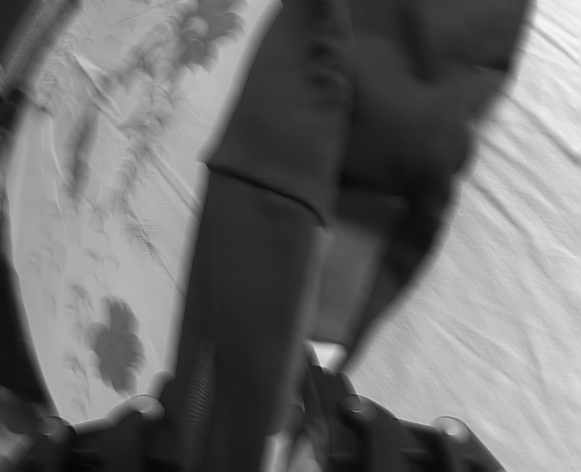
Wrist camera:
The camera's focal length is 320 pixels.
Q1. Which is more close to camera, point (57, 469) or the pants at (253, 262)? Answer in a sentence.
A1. That would be point (57, 469).

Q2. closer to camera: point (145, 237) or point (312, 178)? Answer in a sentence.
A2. Point (312, 178) is the nearer one.

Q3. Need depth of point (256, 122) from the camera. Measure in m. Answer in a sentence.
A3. It's about 0.135 m away.

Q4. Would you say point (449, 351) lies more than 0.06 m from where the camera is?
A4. yep

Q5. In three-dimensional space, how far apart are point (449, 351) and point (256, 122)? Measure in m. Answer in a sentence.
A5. I'd say 0.128 m.

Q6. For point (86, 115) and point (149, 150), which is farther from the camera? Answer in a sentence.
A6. My answer is point (86, 115).

